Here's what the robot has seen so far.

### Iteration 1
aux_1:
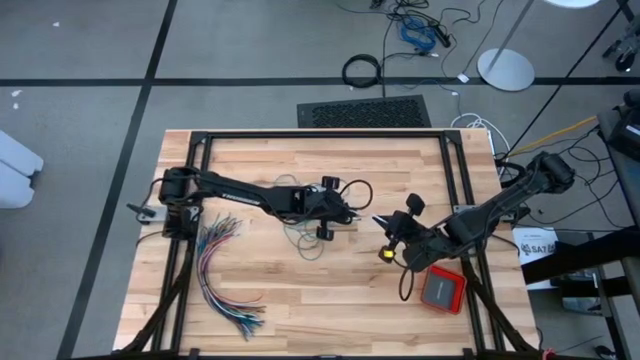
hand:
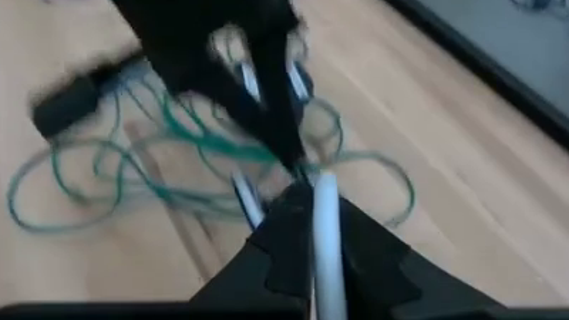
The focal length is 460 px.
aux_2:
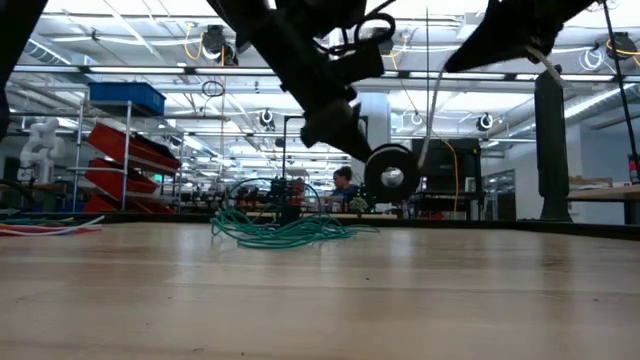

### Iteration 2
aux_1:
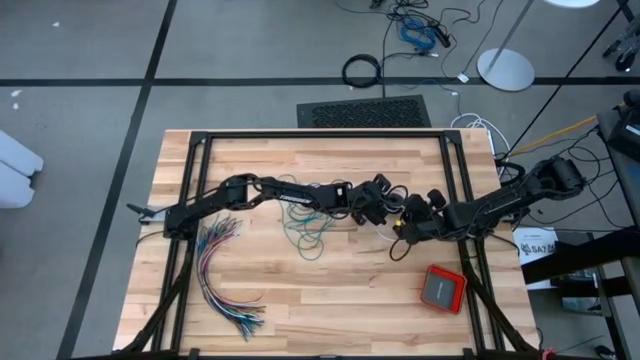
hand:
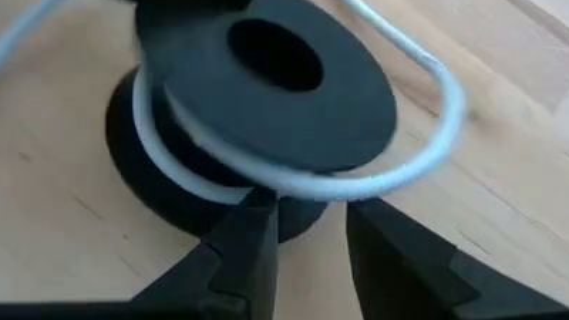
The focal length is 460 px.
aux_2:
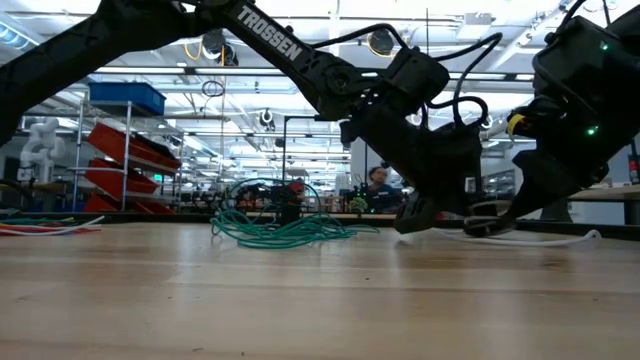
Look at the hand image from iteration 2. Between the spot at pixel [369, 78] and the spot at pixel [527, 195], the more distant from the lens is the spot at pixel [527, 195].
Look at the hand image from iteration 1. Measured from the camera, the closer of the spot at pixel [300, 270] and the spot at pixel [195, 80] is the spot at pixel [300, 270].
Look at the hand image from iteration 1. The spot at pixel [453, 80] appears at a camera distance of 48.7 cm.
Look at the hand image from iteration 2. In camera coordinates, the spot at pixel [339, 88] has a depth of 11.1 cm.
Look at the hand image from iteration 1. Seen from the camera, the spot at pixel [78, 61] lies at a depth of 40.4 cm.
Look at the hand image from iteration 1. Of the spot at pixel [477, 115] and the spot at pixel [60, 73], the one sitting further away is the spot at pixel [477, 115].
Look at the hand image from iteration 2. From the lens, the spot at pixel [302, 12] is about 12.1 cm away.
